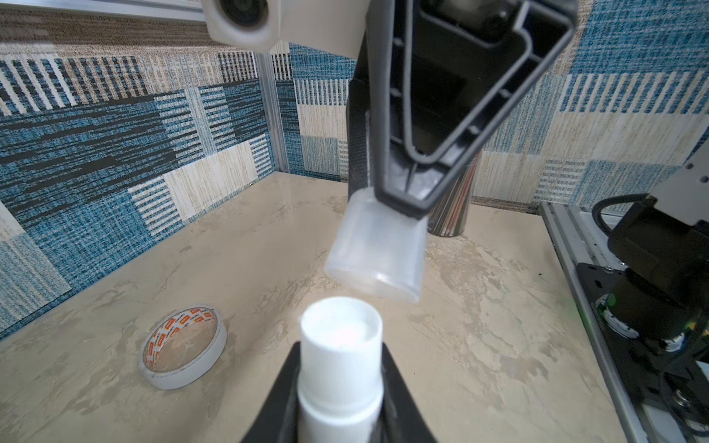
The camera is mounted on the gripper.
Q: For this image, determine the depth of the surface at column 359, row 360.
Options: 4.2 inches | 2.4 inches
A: 2.4 inches
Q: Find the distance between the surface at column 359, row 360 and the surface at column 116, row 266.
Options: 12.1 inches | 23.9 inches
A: 23.9 inches
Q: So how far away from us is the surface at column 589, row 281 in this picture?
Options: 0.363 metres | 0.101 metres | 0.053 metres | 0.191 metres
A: 0.363 metres
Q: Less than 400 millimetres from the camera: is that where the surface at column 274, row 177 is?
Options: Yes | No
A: No
